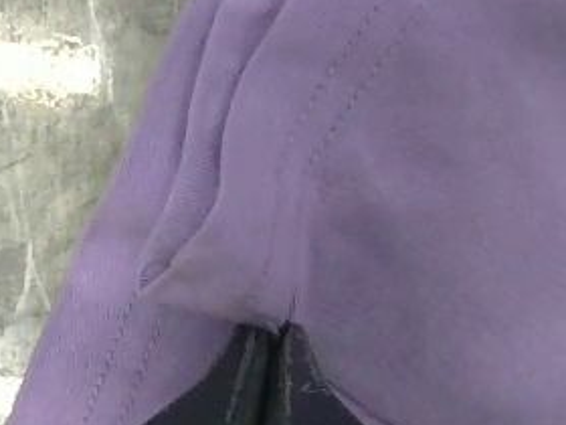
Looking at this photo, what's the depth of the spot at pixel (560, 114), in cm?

15.1 centimetres

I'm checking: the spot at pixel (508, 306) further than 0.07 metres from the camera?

yes

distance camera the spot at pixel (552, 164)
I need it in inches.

6.0 inches

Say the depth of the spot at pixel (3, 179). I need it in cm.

14.3 centimetres

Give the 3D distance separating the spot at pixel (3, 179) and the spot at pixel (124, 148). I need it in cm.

2.2 centimetres

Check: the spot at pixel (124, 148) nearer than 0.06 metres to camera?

no

